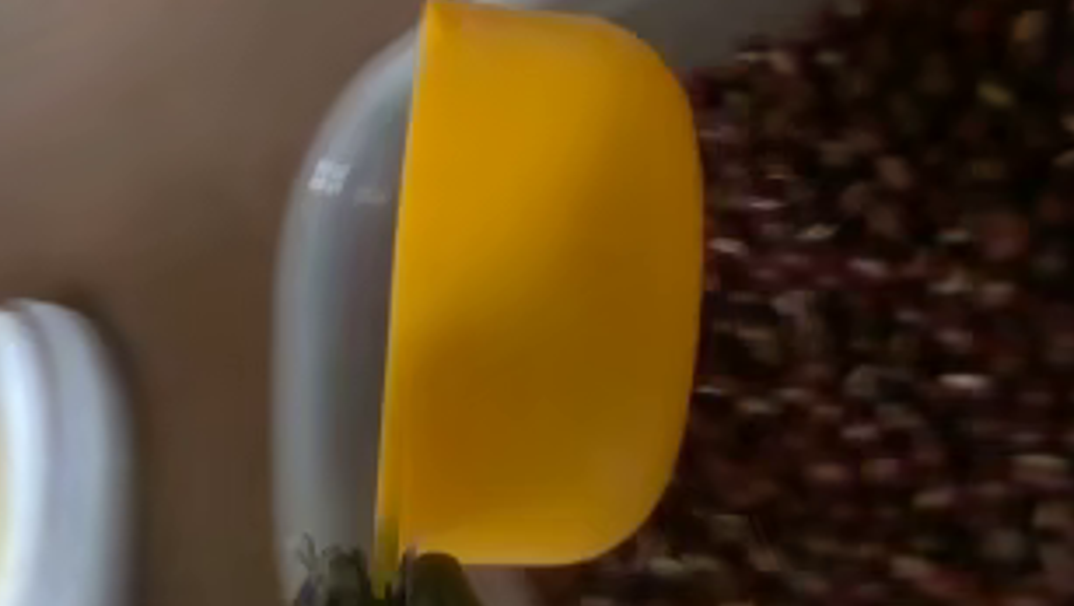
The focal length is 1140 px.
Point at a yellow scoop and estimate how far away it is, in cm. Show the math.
Pixel: (547, 197)
Endpoints: (526, 562), (566, 17)
Size in pixels = sqrt((566 - 526)^2 + (562 - 17)^2) = 546 px
Actual size ≈ 5.5 cm
Distance from the camera = focal length * actual size / size in pixels = 1140 * 5.5 / 546 = 11.5 cm
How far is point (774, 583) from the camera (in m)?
0.17
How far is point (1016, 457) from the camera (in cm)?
14.6
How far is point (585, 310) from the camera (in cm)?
10.7
